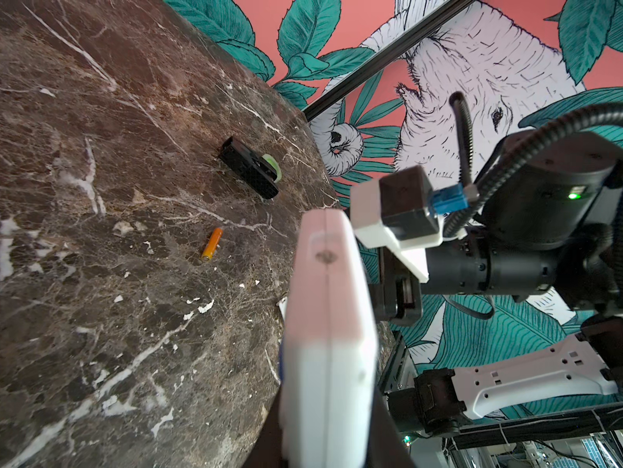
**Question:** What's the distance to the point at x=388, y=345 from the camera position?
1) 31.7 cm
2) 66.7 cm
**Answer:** 2

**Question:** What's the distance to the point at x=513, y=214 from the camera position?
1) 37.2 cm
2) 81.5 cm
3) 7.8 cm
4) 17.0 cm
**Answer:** 4

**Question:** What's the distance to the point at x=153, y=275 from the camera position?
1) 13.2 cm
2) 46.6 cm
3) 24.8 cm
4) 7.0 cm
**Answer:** 3

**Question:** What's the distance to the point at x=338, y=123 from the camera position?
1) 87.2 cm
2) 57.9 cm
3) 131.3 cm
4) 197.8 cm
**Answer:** 1

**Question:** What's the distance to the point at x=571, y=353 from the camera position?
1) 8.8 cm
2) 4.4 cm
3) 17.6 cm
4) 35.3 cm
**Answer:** 4

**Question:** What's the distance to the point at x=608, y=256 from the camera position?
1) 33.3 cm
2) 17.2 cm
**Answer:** 2

